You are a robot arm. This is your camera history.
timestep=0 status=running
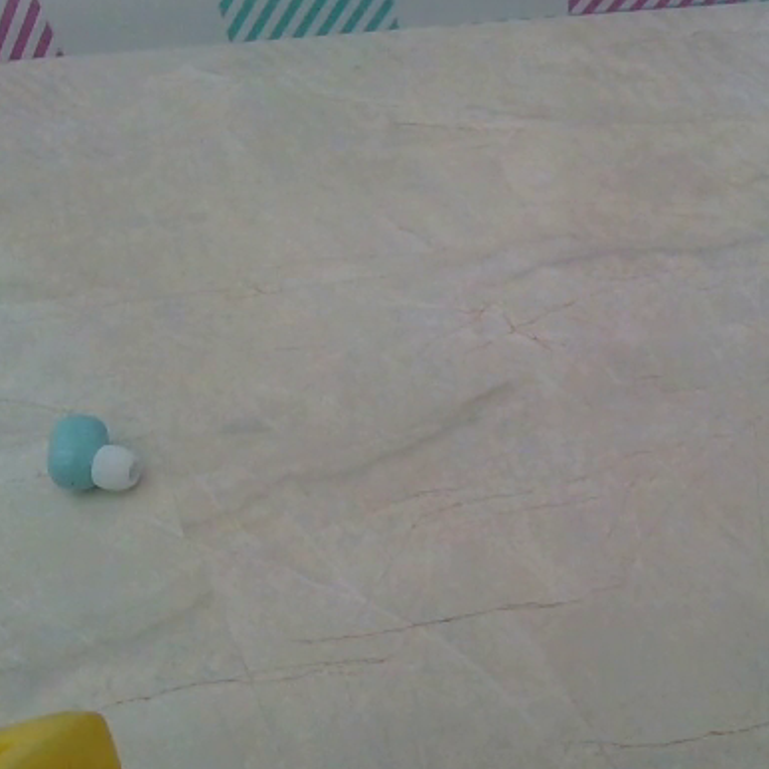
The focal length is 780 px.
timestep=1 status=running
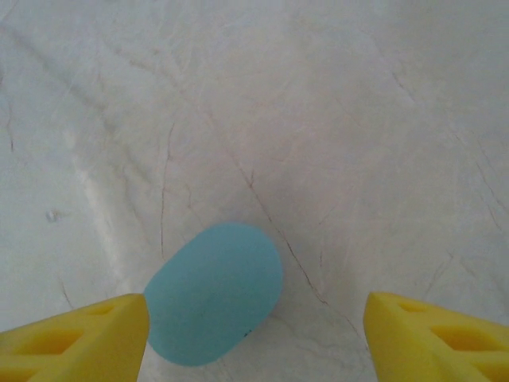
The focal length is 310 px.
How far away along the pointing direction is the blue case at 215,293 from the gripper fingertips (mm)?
I'd say 18 millimeters.
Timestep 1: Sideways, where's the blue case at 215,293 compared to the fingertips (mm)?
Probably 14 millimeters left.
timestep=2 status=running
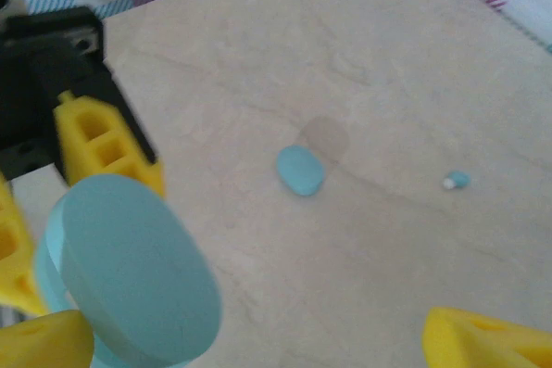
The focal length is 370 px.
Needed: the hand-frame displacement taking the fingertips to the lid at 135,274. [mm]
Approximately 32 millimeters left, 11 millimeters up and 7 millimeters forward.
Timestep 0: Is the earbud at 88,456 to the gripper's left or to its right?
Left!
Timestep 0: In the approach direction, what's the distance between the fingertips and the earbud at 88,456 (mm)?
111 millimeters along the approach axis.
